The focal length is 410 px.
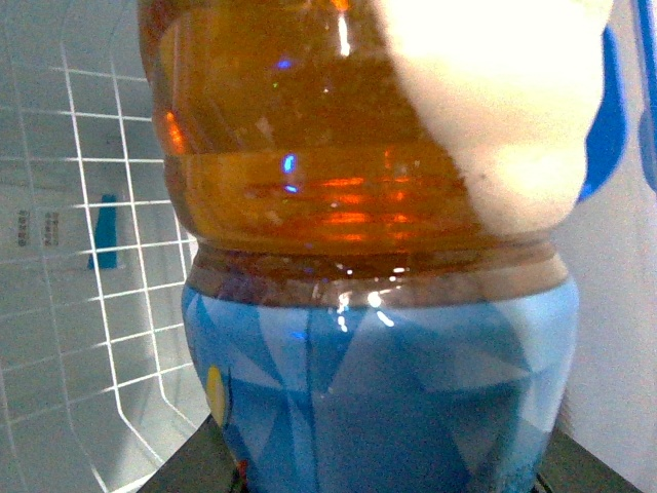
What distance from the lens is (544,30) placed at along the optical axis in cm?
8.1

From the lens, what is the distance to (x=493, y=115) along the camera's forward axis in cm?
8.3

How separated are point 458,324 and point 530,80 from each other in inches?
2.07

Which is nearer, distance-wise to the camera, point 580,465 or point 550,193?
point 580,465

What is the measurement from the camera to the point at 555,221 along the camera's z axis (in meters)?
0.107

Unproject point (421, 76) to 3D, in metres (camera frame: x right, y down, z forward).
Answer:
(0.017, -0.033, 0.076)

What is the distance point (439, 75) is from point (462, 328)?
0.046m

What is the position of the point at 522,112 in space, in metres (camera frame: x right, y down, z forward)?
(0.040, -0.029, 0.085)

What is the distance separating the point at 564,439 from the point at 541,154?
0.197ft

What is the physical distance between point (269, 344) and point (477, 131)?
5.9 cm

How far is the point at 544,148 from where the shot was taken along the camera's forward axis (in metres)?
0.093

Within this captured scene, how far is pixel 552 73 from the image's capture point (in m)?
0.085

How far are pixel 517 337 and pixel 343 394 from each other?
3.4 centimetres

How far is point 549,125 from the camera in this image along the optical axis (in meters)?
0.091

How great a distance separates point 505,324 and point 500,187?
33mm

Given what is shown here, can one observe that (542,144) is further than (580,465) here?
Yes

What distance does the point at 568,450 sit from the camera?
0.071m

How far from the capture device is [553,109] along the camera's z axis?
0.089 meters

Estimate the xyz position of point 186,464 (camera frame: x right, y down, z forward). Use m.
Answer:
(-0.024, 0.035, 0.067)

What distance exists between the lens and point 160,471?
65mm
